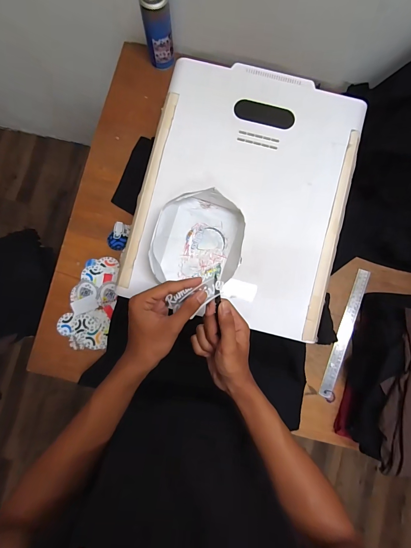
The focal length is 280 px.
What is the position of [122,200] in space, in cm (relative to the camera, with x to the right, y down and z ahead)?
(-21.0, -18.8, 72.3)

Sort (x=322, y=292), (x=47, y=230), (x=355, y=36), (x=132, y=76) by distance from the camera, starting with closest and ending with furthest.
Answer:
(x=322, y=292) < (x=355, y=36) < (x=132, y=76) < (x=47, y=230)

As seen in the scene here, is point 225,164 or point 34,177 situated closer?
point 225,164

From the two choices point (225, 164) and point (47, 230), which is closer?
point (225, 164)

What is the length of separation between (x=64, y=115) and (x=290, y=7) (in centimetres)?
136.4

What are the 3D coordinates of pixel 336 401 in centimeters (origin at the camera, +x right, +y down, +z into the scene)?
(31.8, 31.0, 68.8)

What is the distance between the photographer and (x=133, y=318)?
374 millimetres

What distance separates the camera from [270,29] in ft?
2.372

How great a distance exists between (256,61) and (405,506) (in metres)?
2.048

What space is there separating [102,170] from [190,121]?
0.287 meters

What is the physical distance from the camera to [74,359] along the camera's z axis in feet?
2.232

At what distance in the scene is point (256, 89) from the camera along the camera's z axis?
0.575 m

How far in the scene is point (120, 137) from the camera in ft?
2.429

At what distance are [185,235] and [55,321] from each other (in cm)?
40.8

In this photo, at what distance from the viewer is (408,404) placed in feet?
2.131

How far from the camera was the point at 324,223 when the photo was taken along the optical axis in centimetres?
55.3

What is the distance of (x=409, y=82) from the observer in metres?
0.584

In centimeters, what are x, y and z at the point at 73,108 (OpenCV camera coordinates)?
(-75.2, -94.2, 161.7)

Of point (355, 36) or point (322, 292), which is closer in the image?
point (322, 292)

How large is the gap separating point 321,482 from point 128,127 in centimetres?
83.6

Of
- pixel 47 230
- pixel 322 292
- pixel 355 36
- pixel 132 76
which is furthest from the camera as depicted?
pixel 47 230

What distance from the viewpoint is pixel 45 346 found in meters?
0.683

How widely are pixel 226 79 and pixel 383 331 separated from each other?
23.98 inches
